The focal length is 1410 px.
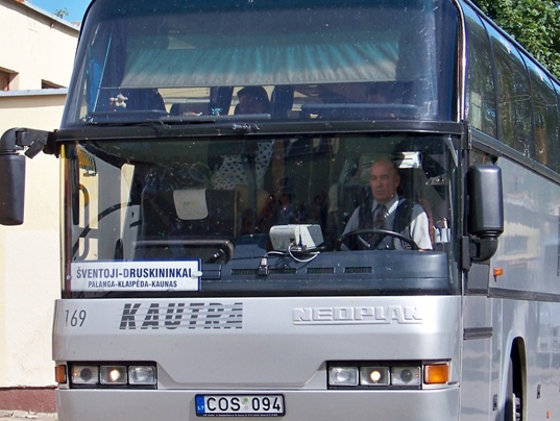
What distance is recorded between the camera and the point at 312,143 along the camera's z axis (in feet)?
27.3

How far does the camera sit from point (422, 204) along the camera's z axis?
819cm

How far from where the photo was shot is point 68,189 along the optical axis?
8.63m

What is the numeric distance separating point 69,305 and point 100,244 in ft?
1.35

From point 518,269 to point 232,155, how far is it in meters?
2.84

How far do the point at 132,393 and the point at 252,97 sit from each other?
6.22 ft

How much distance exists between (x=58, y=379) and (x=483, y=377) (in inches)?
103

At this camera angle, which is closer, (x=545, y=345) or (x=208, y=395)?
(x=208, y=395)

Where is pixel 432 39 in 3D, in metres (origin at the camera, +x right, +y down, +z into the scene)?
(0.91, -1.03, 8.45)

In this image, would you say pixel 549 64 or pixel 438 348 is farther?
pixel 549 64

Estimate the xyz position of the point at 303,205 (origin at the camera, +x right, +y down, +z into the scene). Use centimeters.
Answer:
(14, -3, 823)

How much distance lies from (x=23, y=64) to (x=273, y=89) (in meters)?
14.1

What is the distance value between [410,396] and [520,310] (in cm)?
260

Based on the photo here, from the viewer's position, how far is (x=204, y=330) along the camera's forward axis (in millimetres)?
8190

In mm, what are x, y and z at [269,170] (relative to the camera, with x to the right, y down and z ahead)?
(-62, -237, 8327)

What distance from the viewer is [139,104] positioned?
8618 millimetres

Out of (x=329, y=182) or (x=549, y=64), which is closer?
(x=329, y=182)

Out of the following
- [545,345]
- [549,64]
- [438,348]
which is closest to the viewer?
[438,348]

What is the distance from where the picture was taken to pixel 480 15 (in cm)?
960

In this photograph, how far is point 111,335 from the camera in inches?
328

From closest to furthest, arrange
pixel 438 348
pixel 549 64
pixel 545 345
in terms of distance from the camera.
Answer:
pixel 438 348 → pixel 545 345 → pixel 549 64

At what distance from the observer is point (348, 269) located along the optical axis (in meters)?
8.09

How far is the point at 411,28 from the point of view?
8.47 metres
